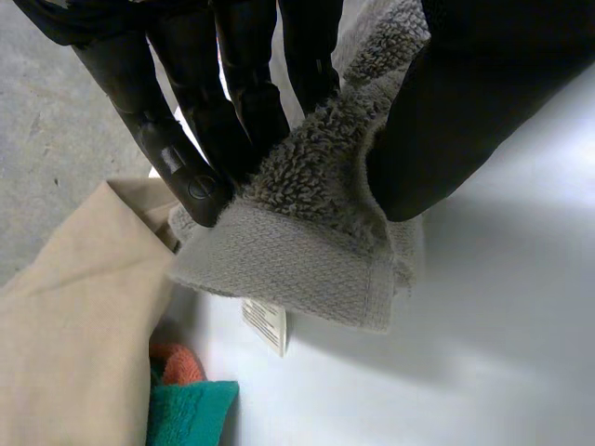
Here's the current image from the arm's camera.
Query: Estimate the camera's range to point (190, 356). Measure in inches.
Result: The depth is 9.6 inches.
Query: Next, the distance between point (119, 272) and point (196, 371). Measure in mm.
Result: It's about 80 millimetres.
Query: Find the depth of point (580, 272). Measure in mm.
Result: Close to 125 millimetres.
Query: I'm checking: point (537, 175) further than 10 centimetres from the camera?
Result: Yes
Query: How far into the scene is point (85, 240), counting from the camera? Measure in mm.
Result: About 235 millimetres from the camera.
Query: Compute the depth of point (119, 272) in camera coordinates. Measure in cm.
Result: Roughly 22.7 centimetres.
